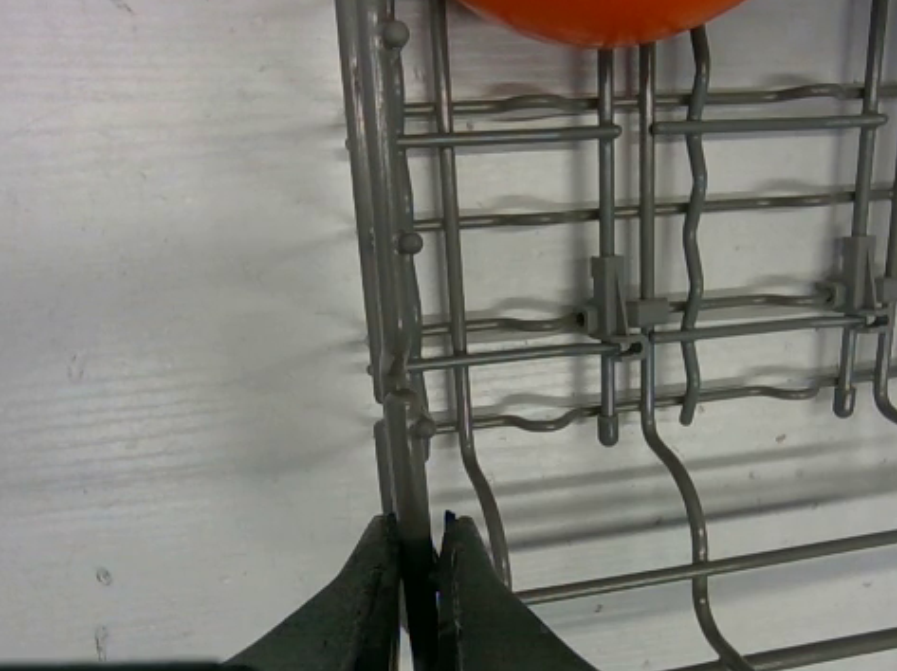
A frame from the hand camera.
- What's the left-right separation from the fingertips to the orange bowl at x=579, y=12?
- right: 0.036 meters
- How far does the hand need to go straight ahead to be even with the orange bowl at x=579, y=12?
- 0.105 meters
